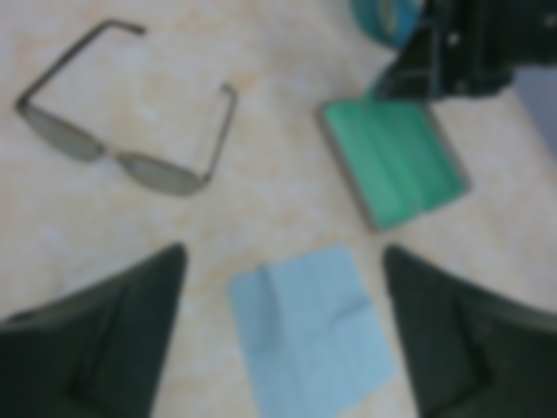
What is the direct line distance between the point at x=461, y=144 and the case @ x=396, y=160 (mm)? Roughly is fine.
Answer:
182
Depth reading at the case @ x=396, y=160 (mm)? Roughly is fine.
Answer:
377
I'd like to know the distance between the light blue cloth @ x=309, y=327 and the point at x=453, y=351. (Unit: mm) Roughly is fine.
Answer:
225
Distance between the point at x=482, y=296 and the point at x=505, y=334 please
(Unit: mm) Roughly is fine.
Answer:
23
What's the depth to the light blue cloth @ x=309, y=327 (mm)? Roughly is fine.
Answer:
302
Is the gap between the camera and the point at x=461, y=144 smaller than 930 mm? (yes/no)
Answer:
yes
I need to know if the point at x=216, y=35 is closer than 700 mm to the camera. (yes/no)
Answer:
yes
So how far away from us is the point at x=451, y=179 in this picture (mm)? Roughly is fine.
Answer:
334
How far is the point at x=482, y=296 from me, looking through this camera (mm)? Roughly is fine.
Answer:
88
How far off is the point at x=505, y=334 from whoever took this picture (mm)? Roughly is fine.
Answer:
66
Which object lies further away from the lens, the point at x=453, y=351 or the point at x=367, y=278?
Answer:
point at x=367, y=278
